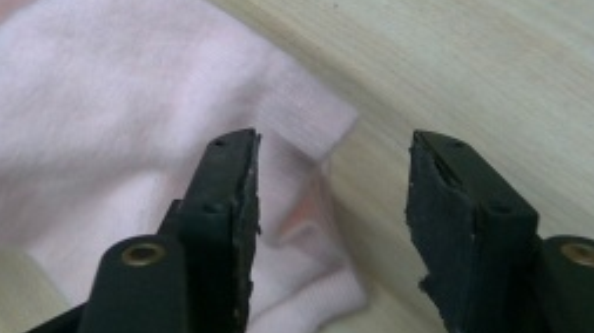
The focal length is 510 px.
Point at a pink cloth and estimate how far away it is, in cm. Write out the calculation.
Pixel: (62, 76)
Edges: (56, 282), (213, 7)
Size in the image = √((213 - 56)² + (282 - 7)²) = 317 px
Physical size ≈ 7.6 cm
Distance = focal length × physical size / size in the image = 510 × 7.6 / 317 = 12.2 cm
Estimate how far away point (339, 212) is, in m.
0.142
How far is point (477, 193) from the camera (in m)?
0.077
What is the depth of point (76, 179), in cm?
12.5
